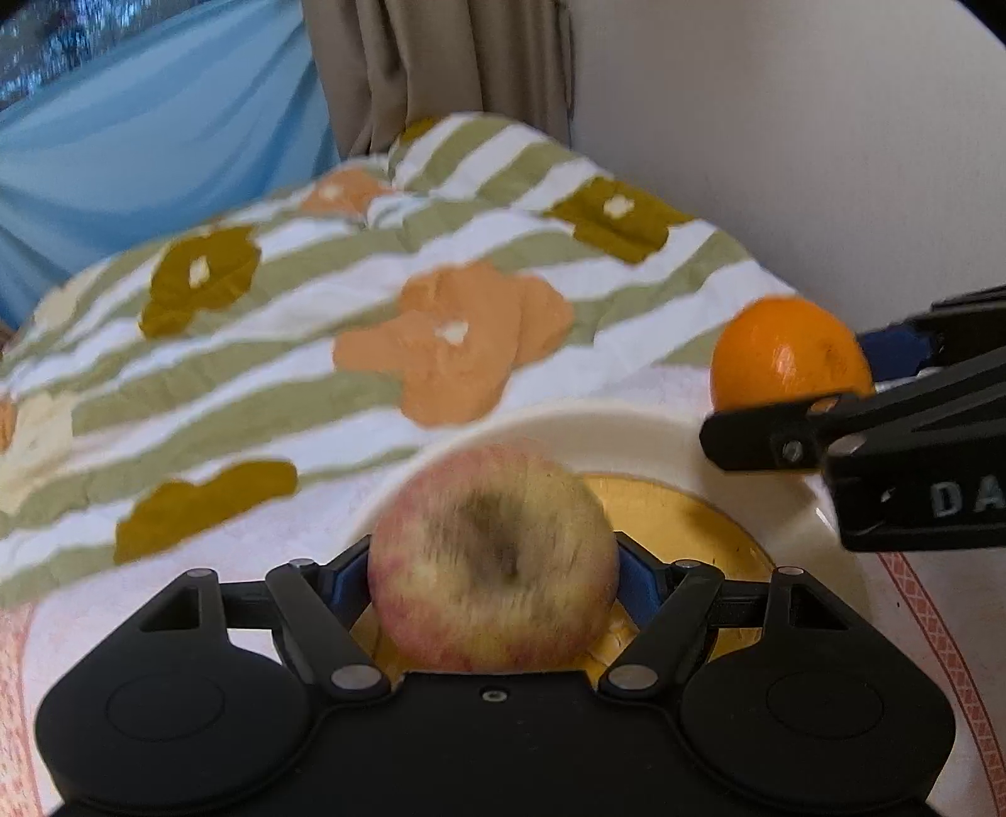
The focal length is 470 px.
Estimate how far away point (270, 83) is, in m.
0.839
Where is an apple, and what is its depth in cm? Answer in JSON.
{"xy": [494, 563], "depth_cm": 10.8}
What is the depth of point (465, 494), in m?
0.114
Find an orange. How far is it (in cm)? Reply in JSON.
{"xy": [784, 350], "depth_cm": 11.3}
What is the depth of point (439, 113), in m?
0.874
